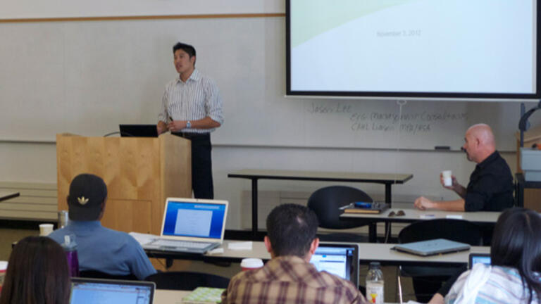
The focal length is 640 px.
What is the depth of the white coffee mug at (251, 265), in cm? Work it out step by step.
Endpoints: (240, 265), (263, 262)
Physical size ≈ 10.1 cm
Size in pixels = √((263 - 240)² + (265 - 262)²) = 23 px
Distance from the camera = focal length × physical size / size in pixels = 640 × 10.1 / 23 = 281.0 cm
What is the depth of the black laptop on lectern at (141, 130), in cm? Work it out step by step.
Endpoints: (119, 130), (157, 131)
Physical size ≈ 32.2 cm
Size in pixels = √((157 - 119)² + (131 - 130)²) = 38 px
Distance from the camera = focal length × physical size / size in pixels = 640 × 32.2 / 38 = 542.3 cm
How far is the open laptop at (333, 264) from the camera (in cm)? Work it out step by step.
Endpoints: (310, 261), (359, 261)
Physical size ≈ 20.3 cm
Size in pixels = 359 - 310 = 49 px
Distance from the camera = focal length × physical size / size in pixels = 640 × 20.3 / 49 = 265.1 cm
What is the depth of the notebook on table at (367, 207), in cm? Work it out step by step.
Endpoints: (341, 207), (388, 208)
Physical size ≈ 33.6 cm
Size in pixels = √((388 - 341)² + (208 - 207)²) = 47 px
Distance from the camera = focal length × physical size / size in pixels = 640 × 33.6 / 47 = 457.5 cm
